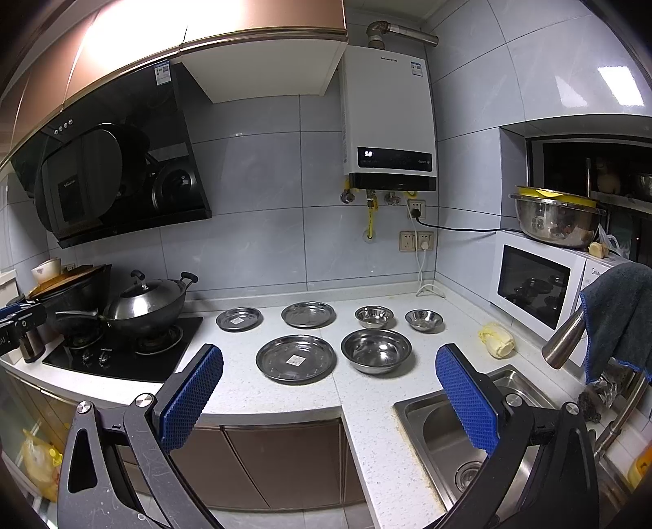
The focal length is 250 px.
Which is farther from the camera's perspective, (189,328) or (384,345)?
(189,328)

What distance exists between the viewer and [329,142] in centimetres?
79.4

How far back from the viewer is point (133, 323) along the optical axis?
504mm

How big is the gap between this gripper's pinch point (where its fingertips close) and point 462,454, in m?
0.41

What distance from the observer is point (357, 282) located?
0.97m

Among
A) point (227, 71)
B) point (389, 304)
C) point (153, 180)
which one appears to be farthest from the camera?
point (389, 304)

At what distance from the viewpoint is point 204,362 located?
0.09m

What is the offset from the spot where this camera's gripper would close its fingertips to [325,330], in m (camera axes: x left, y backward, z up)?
(0.007, -0.623, -0.135)

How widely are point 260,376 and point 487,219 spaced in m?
0.79

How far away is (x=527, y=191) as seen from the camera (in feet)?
1.35

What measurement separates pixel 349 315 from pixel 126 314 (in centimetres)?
70.6

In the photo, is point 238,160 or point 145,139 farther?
point 238,160

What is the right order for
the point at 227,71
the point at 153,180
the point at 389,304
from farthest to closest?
the point at 389,304
the point at 153,180
the point at 227,71

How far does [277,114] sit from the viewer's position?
73.3 centimetres

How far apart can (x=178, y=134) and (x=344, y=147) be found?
0.54 metres

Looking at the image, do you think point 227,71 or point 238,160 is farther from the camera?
point 238,160

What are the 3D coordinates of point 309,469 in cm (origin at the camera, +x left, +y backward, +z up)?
(4.9, -52.1, -52.7)

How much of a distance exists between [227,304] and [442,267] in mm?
872

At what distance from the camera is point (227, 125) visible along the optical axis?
0.71 metres

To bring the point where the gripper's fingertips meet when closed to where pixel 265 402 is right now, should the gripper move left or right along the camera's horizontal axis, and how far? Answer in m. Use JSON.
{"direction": "left", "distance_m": 0.131}

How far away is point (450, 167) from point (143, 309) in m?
1.12

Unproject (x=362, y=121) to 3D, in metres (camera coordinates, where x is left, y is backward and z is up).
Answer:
(-0.110, -0.662, 0.475)

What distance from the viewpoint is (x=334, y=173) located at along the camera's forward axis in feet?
2.73

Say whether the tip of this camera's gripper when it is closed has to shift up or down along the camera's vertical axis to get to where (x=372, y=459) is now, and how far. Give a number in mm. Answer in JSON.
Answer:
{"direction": "down", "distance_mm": 270}

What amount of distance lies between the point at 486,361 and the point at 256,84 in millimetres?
1048

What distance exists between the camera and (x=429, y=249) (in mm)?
981

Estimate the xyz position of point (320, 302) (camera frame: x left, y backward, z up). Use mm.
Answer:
(26, -951, -105)
